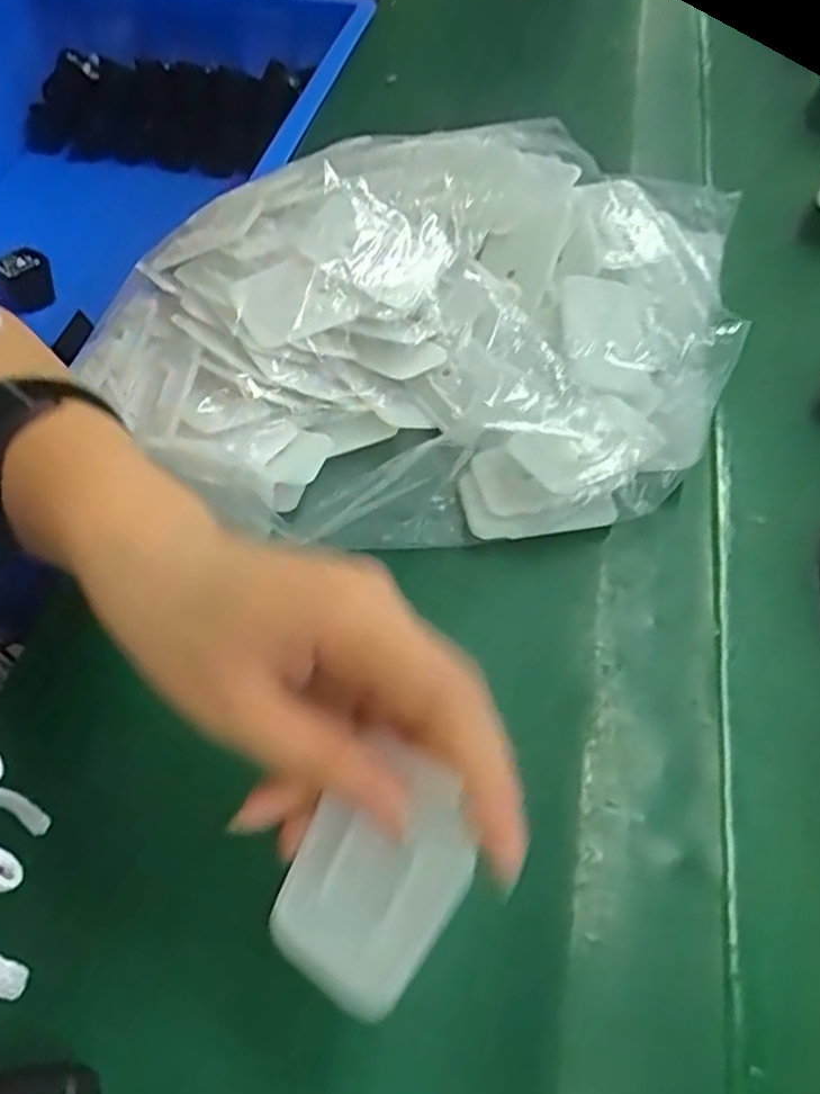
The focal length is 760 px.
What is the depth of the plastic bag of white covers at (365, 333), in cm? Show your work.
Opposite edges: (72, 371), (723, 304)
True span ≈ 33.9 cm
Apparent span = √((723 - 72)² + (371 - 304)²) = 654 px
Distance = focal length · true span / apparent span = 760 · 33.9 / 654 = 39.4 cm
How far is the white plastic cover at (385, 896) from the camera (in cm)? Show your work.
Opposite edges: (443, 768), (310, 980)
True span ≈ 6.9 cm
Apparent span = √((443 - 310)² + (980 - 768)²) = 250 px
Distance = focal length · true span / apparent span = 760 · 6.9 / 250 = 21.0 cm
